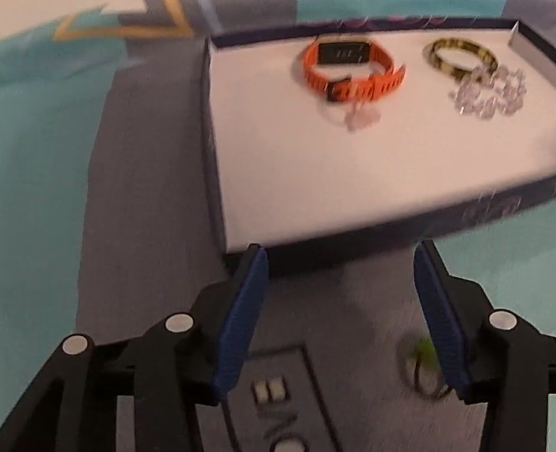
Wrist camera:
The estimated depth of pixel [198, 65] from the camera is 27.2 cm.
Of pixel [364, 291] and pixel [36, 32], the camera is closer to pixel [364, 291].
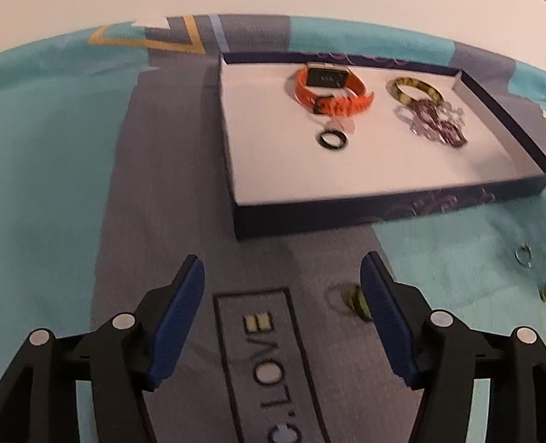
The estimated depth of pixel [301, 4] from the camera is 30.3 cm.
Of pixel [452, 25] and pixel [42, 250], the camera is closer to pixel [42, 250].
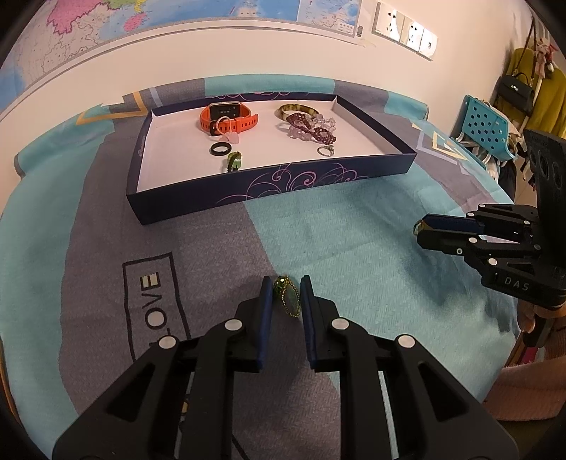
The estimated depth of pixel [369, 348] from the camera is 6.3 cm.
Of pixel [323, 90] and pixel [144, 166], the camera is closer to pixel [144, 166].
